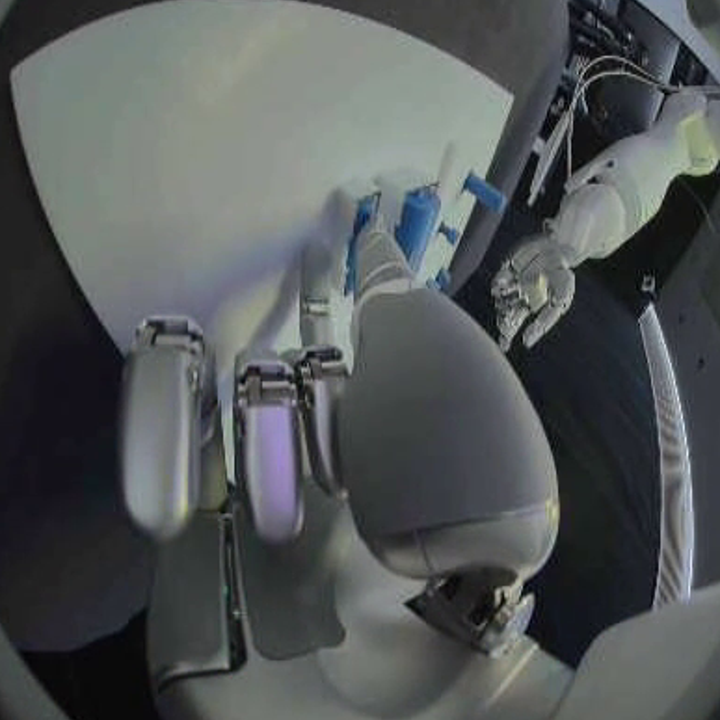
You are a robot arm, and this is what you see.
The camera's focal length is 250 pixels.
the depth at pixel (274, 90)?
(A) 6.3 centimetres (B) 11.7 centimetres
A
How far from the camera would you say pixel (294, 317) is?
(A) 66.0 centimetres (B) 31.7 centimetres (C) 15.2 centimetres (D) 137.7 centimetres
C
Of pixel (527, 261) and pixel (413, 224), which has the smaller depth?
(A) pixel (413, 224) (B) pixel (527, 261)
A
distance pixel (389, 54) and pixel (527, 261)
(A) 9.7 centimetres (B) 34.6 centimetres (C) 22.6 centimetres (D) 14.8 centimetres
B
